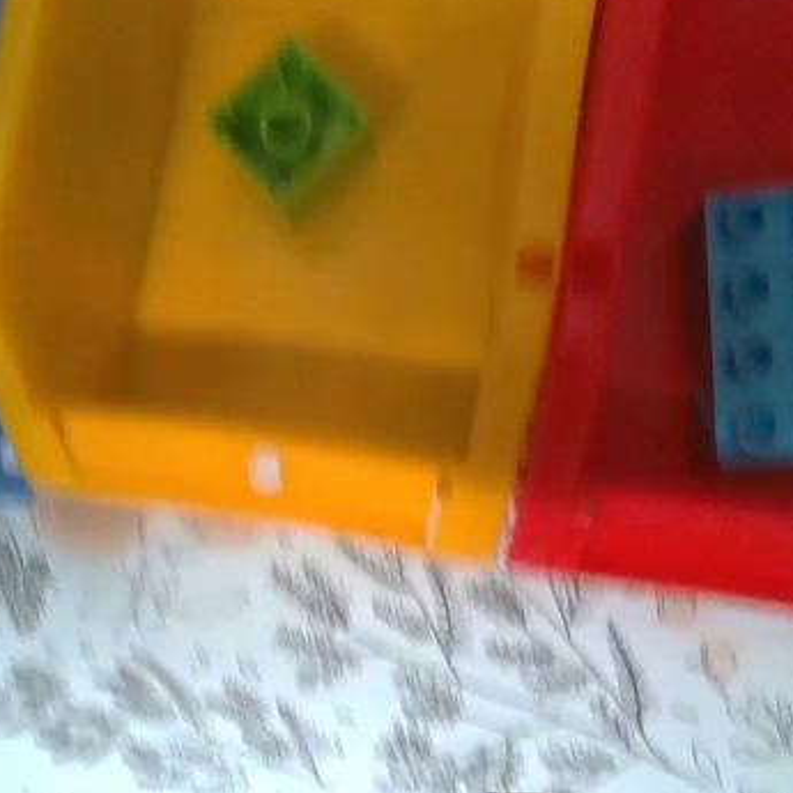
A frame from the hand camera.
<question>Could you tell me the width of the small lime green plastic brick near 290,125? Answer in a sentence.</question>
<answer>The small lime green plastic brick near 290,125 is approximately 31 mm in width.</answer>
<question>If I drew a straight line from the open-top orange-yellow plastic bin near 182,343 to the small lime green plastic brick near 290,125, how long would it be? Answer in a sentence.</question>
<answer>distance from the open-top orange-yellow plastic bin near 182,343 to the small lime green plastic brick near 290,125 is roughly 64 mm</answer>
